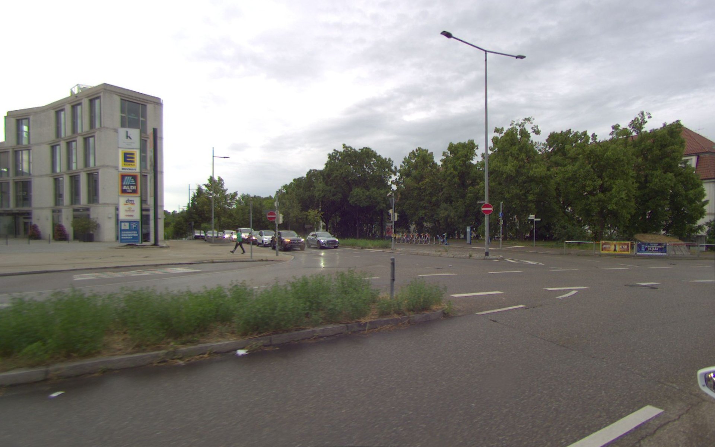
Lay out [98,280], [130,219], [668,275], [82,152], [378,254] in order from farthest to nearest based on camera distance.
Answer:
[82,152]
[130,219]
[378,254]
[668,275]
[98,280]

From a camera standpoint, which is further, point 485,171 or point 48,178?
point 48,178

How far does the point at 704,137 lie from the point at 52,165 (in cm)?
8933

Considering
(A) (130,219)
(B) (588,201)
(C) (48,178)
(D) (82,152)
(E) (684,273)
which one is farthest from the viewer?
(C) (48,178)

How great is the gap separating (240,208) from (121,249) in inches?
1931

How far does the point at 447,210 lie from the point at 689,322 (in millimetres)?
38924

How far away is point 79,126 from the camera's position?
42.2m

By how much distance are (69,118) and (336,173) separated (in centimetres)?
3242

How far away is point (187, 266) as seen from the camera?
1447cm

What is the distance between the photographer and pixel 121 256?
19701mm

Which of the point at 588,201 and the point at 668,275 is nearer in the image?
the point at 668,275

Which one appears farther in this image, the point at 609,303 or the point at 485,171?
the point at 485,171

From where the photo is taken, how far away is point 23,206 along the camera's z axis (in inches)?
1849

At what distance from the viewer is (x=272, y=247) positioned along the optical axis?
92.5 feet

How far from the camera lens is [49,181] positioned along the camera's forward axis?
45906 millimetres

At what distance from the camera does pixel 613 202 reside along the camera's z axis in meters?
32.9

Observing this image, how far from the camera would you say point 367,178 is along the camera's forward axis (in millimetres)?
52661

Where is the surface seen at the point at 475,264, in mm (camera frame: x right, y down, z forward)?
(4731, 1519, 15018)

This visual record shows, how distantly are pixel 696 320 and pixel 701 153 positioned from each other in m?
59.0

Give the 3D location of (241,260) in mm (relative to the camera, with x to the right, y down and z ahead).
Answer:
(-5874, 1614, 18165)

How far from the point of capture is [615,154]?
32841 mm

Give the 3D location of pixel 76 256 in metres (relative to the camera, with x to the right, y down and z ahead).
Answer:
(-15.41, 1.56, 19.92)

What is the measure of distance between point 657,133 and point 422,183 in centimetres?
2429
